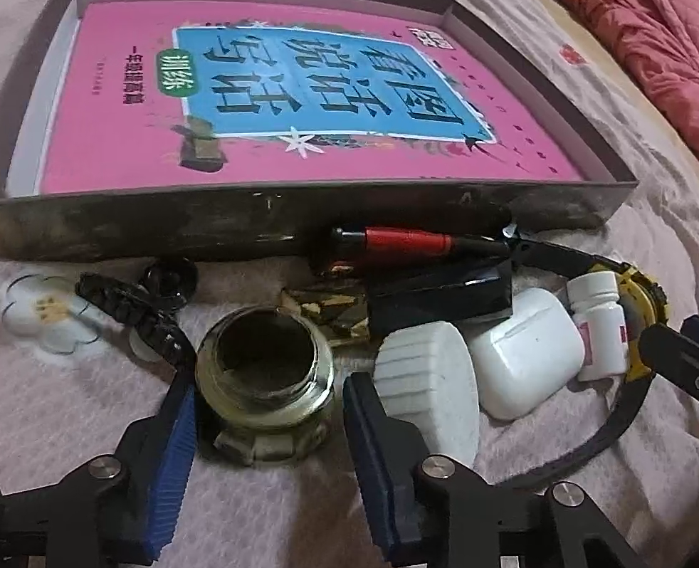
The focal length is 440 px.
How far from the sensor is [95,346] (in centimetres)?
11.2

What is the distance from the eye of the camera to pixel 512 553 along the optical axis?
70 mm

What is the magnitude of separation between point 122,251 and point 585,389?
7.40 inches

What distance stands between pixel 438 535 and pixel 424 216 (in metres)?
0.11

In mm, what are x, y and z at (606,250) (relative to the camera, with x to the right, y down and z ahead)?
(148, -18, 221)

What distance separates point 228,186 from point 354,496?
93mm

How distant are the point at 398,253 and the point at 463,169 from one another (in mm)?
84

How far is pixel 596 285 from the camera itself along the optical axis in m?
0.18

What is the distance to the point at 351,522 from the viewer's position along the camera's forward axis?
0.11m

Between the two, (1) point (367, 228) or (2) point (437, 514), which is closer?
(2) point (437, 514)

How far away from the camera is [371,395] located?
10.4 cm

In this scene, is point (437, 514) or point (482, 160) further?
point (482, 160)

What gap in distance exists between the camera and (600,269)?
0.19 m

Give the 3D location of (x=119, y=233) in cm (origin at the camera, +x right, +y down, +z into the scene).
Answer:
(-6.5, -1.4, 11.3)

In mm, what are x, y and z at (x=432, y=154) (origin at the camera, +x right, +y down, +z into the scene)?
(42, -62, 206)

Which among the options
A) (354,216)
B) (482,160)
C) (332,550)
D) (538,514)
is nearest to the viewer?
(538,514)

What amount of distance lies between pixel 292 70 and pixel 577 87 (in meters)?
0.31

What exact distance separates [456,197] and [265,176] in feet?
0.24

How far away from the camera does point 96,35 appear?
19.1 cm

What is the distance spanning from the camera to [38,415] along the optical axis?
9.3cm

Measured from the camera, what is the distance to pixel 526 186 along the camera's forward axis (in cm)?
16.4

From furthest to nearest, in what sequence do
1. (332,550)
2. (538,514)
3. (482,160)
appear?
(482,160) > (332,550) > (538,514)

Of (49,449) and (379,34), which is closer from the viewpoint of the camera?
(49,449)
